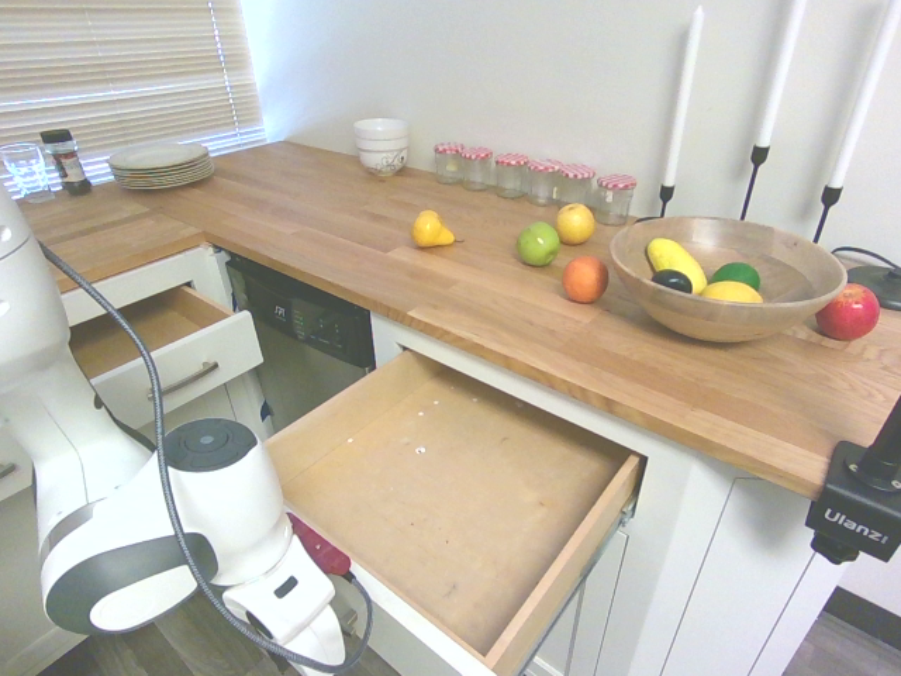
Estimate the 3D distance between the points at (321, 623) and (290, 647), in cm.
3.1
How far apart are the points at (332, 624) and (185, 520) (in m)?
0.178
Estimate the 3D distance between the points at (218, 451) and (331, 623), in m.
0.200
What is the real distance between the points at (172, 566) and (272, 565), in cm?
10.4
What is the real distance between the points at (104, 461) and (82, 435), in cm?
3.2
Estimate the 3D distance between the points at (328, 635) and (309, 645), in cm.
2.0
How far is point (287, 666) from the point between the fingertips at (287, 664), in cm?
1.7
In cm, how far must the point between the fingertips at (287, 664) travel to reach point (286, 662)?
2.8
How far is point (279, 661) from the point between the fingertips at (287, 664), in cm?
4.0
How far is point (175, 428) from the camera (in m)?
0.442
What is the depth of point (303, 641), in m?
0.474
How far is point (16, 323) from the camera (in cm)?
27.7
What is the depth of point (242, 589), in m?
0.470
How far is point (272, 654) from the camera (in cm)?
59.1
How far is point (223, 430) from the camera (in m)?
0.443
